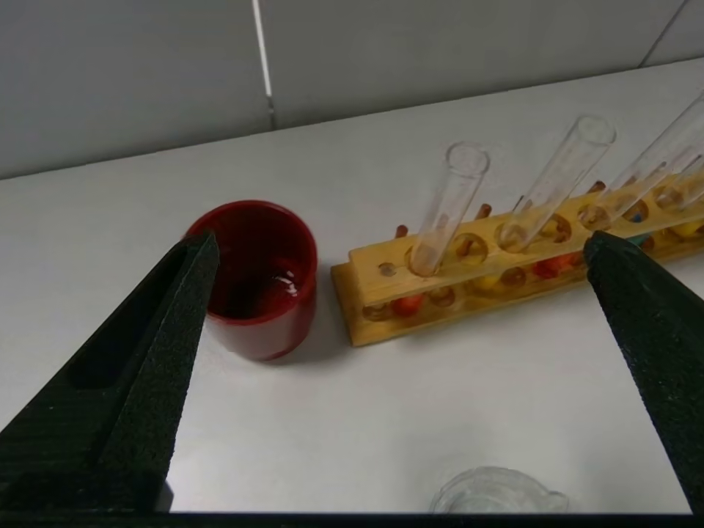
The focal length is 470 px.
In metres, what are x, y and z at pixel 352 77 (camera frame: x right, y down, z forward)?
(0.001, -0.165, 0.416)

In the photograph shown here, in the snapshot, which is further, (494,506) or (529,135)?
(529,135)

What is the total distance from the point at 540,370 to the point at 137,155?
0.383 m

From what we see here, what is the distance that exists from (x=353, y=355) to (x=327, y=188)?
0.149 metres

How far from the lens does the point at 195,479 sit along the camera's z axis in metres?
0.303

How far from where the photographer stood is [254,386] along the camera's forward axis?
331 mm

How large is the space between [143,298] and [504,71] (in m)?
0.451

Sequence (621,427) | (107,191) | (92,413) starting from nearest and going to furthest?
1. (92,413)
2. (621,427)
3. (107,191)

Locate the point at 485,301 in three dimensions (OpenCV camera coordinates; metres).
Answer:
(0.100, 0.028, 0.351)

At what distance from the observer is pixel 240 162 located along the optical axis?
419mm

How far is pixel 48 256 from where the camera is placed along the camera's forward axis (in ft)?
1.222

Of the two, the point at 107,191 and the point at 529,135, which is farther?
the point at 529,135

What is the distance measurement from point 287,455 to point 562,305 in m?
0.234

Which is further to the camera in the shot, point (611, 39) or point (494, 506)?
point (611, 39)

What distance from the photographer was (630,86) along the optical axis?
48.2 centimetres

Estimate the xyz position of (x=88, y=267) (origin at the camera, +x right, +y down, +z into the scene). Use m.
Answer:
(-0.204, 0.002, 0.369)

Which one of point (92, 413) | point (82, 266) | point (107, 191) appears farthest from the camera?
point (107, 191)

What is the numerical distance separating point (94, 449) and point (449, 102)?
455 millimetres

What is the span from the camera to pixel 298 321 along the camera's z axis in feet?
0.962

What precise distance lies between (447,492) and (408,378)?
0.253 feet

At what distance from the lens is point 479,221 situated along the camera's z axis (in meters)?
0.293

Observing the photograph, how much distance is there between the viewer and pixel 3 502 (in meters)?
0.060

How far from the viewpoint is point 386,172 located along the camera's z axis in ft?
1.375
